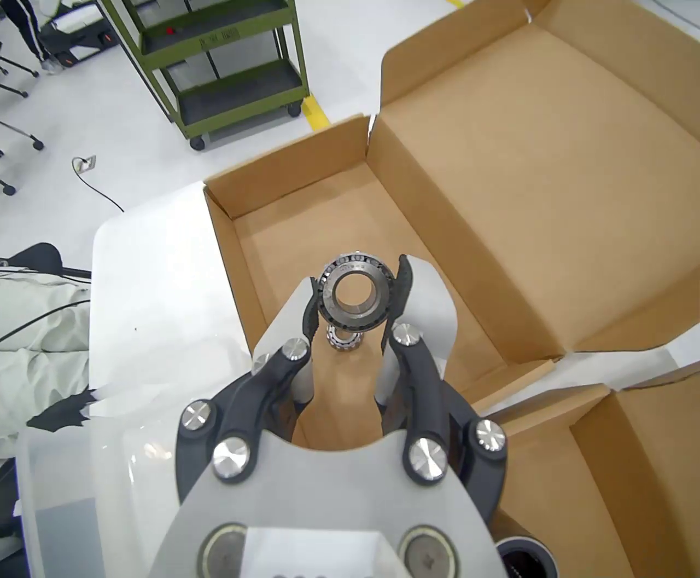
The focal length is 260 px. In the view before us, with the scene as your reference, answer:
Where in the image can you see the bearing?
(355,298)

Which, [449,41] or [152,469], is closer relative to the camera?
[152,469]

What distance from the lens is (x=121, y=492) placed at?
23.2 cm

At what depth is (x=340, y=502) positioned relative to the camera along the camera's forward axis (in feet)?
0.164

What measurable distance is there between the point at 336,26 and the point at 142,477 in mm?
2247

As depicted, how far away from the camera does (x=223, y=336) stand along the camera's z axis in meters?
0.287

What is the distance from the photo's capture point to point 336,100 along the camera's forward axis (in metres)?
1.280

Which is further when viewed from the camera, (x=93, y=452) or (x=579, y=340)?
(x=93, y=452)

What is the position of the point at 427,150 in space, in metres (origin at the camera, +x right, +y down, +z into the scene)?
(0.085, -0.128, 0.262)

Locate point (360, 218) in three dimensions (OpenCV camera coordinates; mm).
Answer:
(20, -70, 316)

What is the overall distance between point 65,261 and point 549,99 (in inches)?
64.31

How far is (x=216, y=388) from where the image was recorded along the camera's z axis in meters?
0.265

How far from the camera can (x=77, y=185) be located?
1246 millimetres

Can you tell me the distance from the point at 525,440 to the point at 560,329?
9.1 centimetres

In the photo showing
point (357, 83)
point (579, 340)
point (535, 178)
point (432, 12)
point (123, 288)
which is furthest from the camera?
point (432, 12)

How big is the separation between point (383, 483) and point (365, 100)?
150.8 centimetres

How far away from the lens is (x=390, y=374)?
0.087 meters

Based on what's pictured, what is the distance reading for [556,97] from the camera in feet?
0.765
